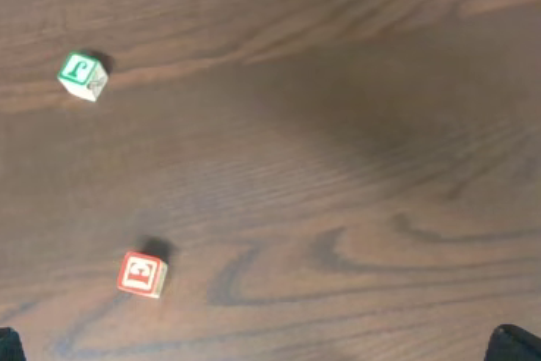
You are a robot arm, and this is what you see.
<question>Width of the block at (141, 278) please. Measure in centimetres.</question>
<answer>3.4 cm</answer>
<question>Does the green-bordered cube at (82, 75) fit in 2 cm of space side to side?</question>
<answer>no</answer>
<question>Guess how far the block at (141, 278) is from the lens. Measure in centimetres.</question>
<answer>38.6 cm</answer>
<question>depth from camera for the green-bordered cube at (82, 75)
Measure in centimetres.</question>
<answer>43.7 cm</answer>
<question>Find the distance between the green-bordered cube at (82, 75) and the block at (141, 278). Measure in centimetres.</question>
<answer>19.5 cm</answer>
